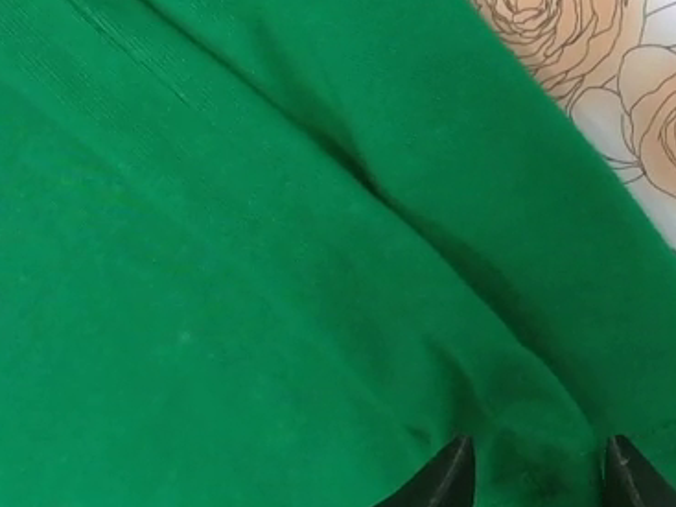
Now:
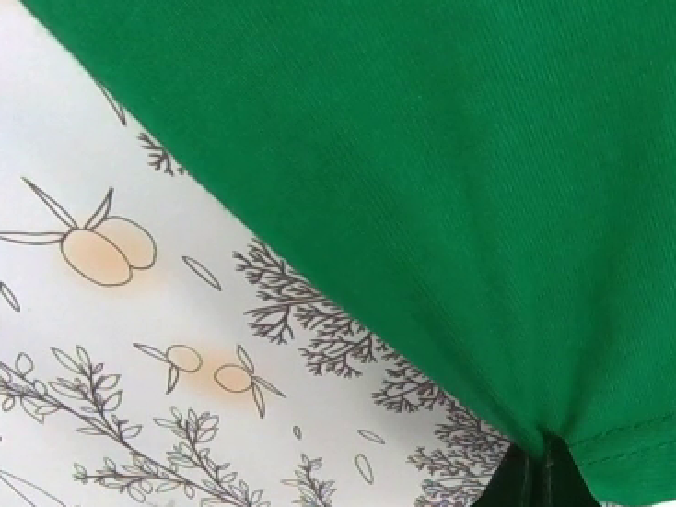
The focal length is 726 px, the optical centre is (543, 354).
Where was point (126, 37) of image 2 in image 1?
out of view
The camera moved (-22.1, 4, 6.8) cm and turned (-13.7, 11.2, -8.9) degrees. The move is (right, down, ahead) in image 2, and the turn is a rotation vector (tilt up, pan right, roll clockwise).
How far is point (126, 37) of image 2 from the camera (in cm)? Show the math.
Match in image 1: out of view, so can't triangulate
Depth ≈ 9.4 cm
